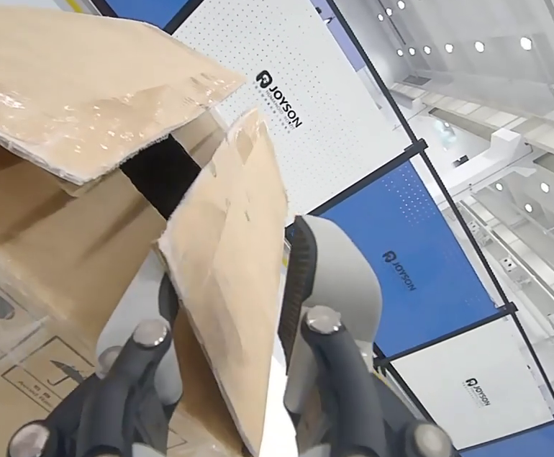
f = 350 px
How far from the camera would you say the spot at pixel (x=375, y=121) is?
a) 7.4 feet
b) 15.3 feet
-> a
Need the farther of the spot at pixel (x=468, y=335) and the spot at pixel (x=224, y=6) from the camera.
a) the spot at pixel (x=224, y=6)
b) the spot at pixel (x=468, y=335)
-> b
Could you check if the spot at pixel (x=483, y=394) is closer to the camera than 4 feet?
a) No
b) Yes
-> a
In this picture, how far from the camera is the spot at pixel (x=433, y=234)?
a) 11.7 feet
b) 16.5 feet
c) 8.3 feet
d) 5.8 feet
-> c
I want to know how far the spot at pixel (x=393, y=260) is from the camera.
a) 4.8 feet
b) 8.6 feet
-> b
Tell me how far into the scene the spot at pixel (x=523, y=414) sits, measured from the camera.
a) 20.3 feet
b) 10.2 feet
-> b
